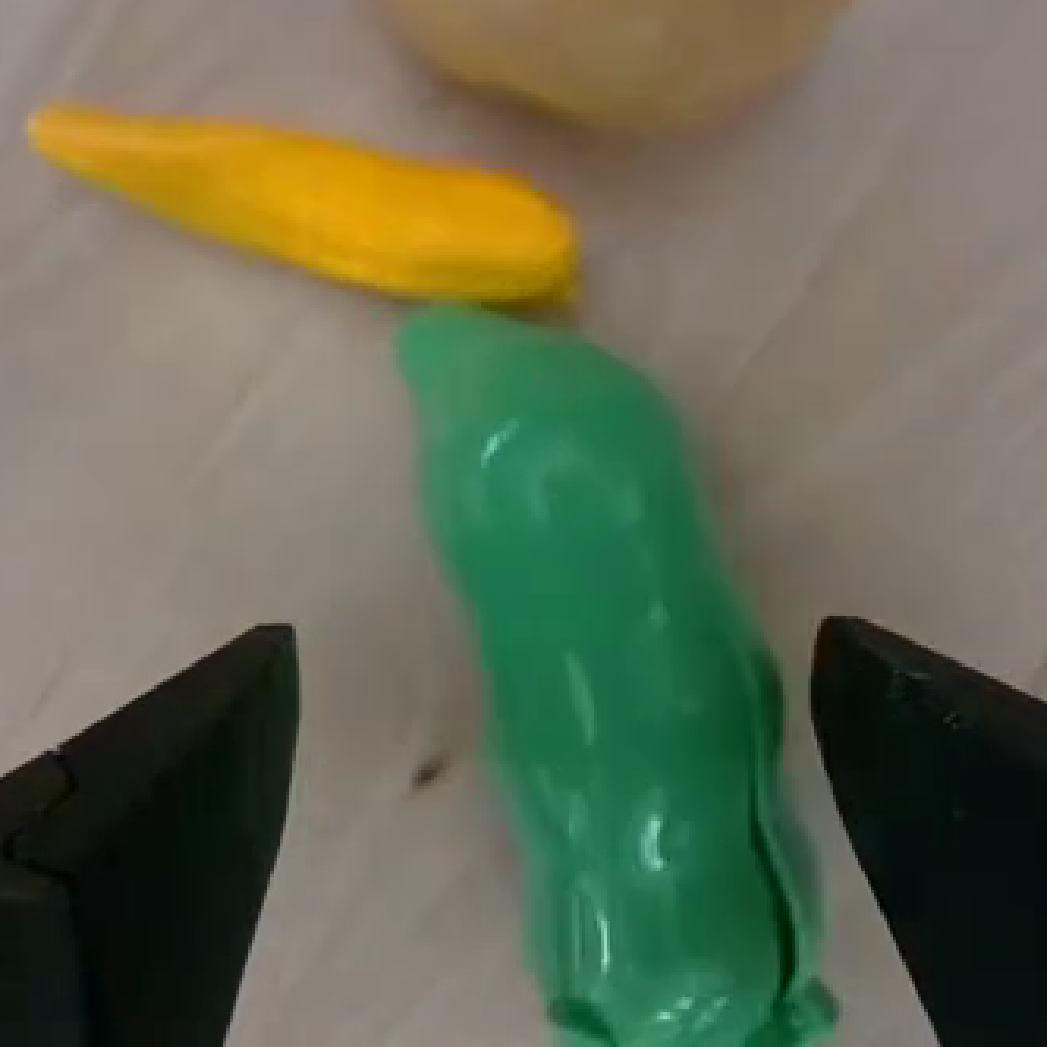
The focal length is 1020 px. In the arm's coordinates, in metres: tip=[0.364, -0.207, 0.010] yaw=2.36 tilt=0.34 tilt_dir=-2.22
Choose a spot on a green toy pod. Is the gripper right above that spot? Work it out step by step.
Green toy pod: pixel (636, 686)
Spot straight below the gripper: (534, 669)
Offset right in the picture ≈ 0.008 m
Offset up in the picture ≈ 0.001 m
Picture right, in the arm's axes = (cos(yaw), sin(yaw)) = (cos(2.36), sin(2.36)) = (-0.710, 0.704)
Picture up, in the arm's axes = (-sin(yaw), cos(yaw)) = (-0.704, -0.710)
Move = offset right * picture right + offset up * picture up = 0.008 * (-0.710, 0.704) + 0.001 * (-0.704, -0.710) = (-0.006, 0.005) m
Target = tip + move = (0.364, -0.207) + (-0.006, 0.005) = (0.358, -0.202) m
Length of the move = sqrt((-0.006)^2 + 0.005^2) = 0.008 m
Lined up (within 0.02 m)? 0.008 < 0.02, so yes
